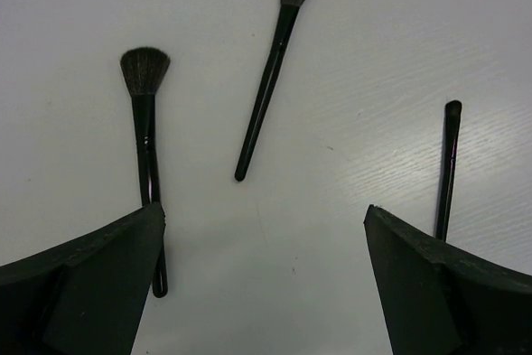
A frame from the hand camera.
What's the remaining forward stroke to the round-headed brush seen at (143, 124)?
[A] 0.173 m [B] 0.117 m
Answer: B
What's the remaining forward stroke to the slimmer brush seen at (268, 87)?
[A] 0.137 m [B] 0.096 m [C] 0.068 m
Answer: A
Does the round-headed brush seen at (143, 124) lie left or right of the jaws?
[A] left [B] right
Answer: A
